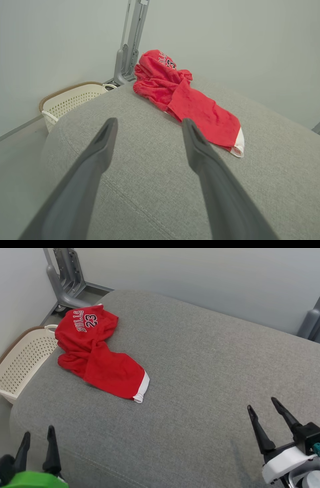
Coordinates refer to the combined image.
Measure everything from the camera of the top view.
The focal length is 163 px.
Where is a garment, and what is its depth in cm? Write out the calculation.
Pixel: (193, 106)
Edges: (137, 64), (243, 137)
Size in pixels = sqrt((243 - 137)^2 + (137 - 64)^2) = 129 px
Real size ≈ 25.8 cm
Distance = focal length * real size / size in pixels = 163 * 25.8 / 129 = 32.6 cm
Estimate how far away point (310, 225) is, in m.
0.199
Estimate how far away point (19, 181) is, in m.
0.462
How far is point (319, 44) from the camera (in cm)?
57.2
